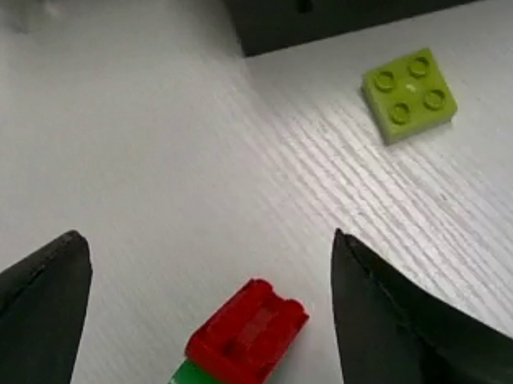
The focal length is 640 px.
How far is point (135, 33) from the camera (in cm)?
35.3
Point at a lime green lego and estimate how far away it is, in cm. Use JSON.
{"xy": [407, 95], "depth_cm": 30.8}
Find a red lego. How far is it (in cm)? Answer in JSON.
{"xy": [241, 345], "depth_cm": 26.4}
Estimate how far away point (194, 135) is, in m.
0.335
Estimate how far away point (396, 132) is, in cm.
30.7
